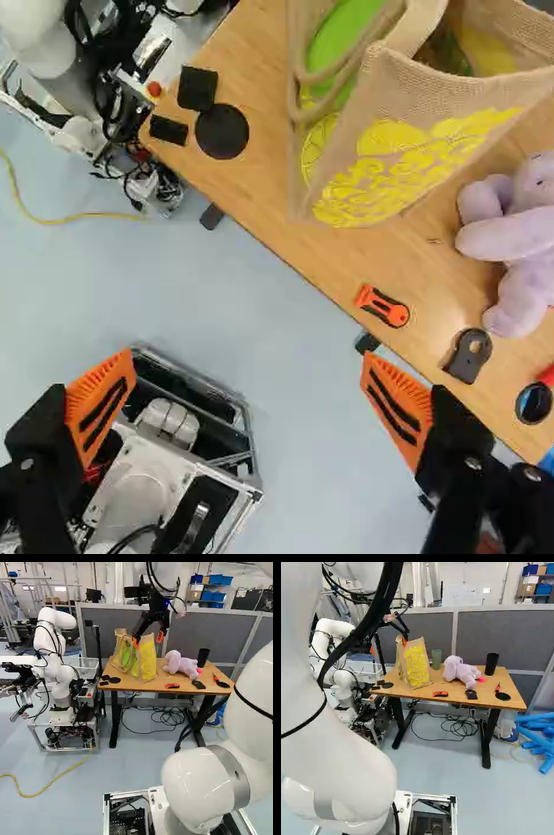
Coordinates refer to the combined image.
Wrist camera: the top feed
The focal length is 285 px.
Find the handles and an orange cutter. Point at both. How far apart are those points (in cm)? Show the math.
Handles: at (391, 42), depth ≈ 20.4 cm
Orange cutter: at (381, 308), depth ≈ 54.2 cm
Gap across the image ≈ 25.8 cm
Depth gap = 54.2 - 20.4 = 33.8 cm
Straight-line distance = sqrt(gap across the image^2 + depth gap^2) = sqrt(25.8^2 + 33.8^2) = 42.5 cm
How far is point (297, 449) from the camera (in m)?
1.306
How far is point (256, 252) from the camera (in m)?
1.214
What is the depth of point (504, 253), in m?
0.462
